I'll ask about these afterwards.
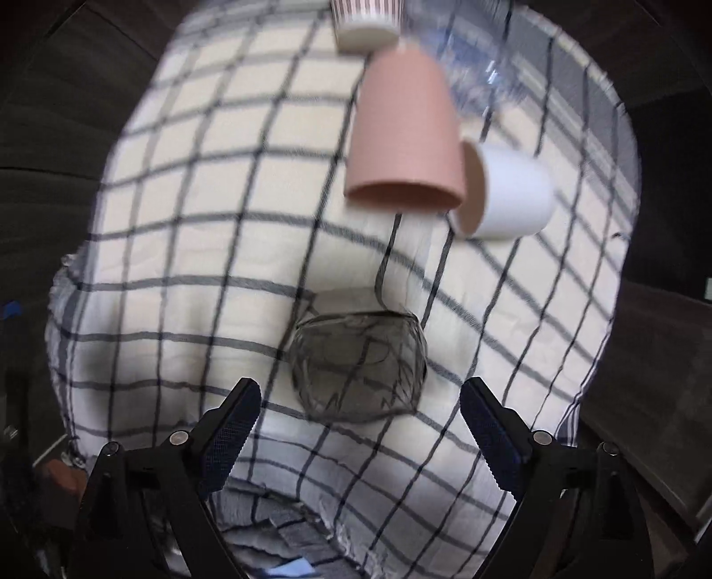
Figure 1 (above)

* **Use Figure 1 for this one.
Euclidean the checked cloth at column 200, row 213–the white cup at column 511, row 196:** 23 cm
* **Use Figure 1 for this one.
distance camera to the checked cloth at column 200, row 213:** 19 cm
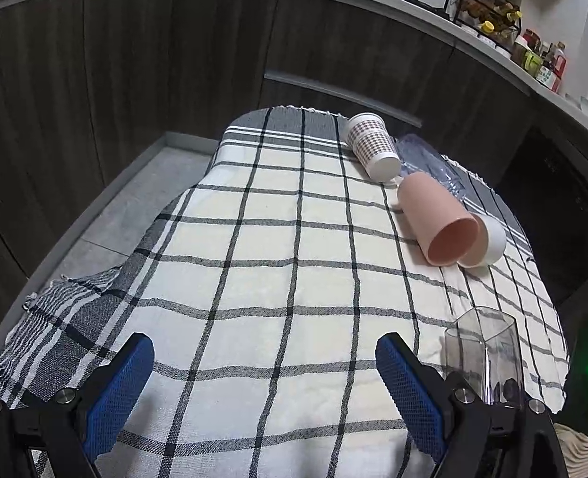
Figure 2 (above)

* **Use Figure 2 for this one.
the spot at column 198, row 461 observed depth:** 12 cm
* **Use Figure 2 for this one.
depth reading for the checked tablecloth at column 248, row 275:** 24 cm
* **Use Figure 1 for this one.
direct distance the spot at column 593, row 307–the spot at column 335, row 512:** 37 cm
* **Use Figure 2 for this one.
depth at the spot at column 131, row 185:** 99 cm
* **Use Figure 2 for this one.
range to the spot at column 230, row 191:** 32 cm
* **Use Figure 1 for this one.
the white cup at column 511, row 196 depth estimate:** 14 cm
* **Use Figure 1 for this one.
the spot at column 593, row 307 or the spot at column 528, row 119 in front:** the spot at column 528, row 119
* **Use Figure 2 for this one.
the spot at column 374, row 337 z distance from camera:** 23 cm
